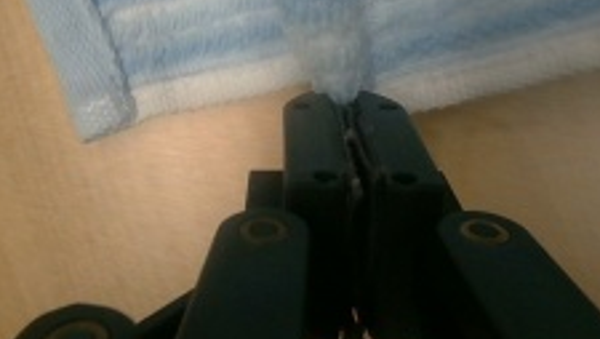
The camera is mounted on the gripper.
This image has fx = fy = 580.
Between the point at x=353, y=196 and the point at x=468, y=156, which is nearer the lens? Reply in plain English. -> Out of the point at x=468, y=156 and the point at x=353, y=196, closest to the camera is the point at x=353, y=196.
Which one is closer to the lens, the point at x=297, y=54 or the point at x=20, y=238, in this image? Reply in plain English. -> Comparing the point at x=297, y=54 and the point at x=20, y=238, the smaller distance from the camera belongs to the point at x=297, y=54.
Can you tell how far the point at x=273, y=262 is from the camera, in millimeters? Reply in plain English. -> The z-distance from the camera to the point at x=273, y=262 is 67 mm.
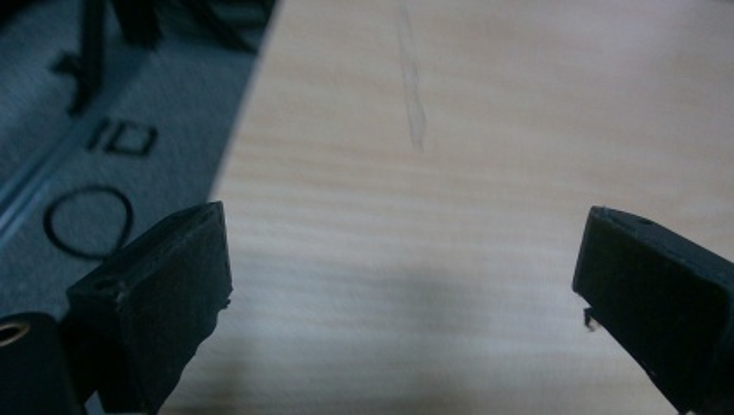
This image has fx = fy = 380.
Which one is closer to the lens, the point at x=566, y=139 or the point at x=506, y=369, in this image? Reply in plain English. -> Comparing the point at x=566, y=139 and the point at x=506, y=369, the smaller distance from the camera belongs to the point at x=506, y=369.
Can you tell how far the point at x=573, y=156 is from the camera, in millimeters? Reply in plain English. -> The z-distance from the camera to the point at x=573, y=156 is 199 mm.
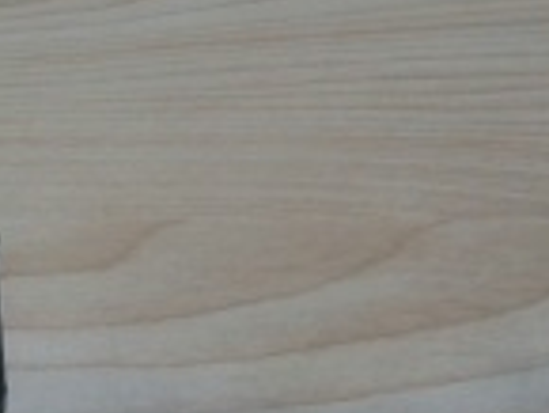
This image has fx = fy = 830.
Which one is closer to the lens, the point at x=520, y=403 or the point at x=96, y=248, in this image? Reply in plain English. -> Comparing the point at x=520, y=403 and the point at x=96, y=248, the smaller distance from the camera belongs to the point at x=520, y=403.
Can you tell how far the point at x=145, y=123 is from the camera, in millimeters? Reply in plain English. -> The z-distance from the camera to the point at x=145, y=123 is 198 mm.
